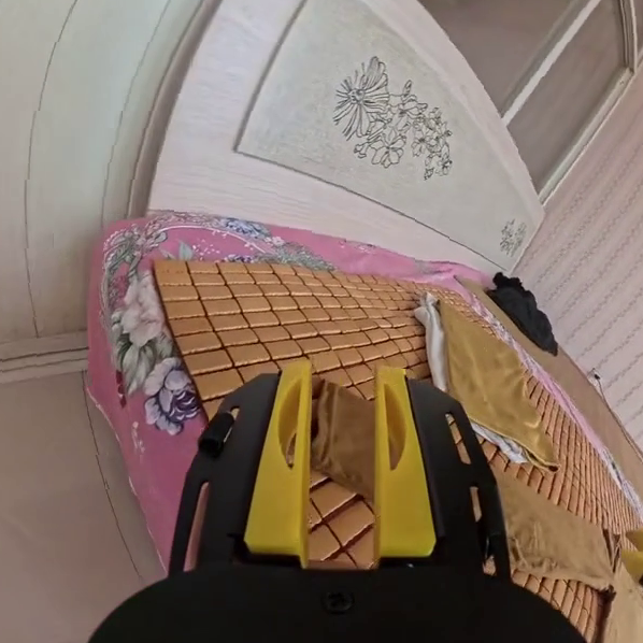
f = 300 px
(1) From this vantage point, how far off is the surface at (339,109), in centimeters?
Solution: Somewhere near 53.4 cm.
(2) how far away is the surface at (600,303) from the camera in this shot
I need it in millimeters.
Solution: Looks like 1411 mm.
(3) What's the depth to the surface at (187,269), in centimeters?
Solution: About 37.8 cm from the camera.
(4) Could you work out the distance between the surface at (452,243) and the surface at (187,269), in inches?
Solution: About 40.3 in, straight-line.
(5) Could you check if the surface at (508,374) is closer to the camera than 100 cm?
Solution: Yep
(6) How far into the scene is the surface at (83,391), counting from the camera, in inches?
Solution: The camera is 30.6 in from the surface at (83,391).
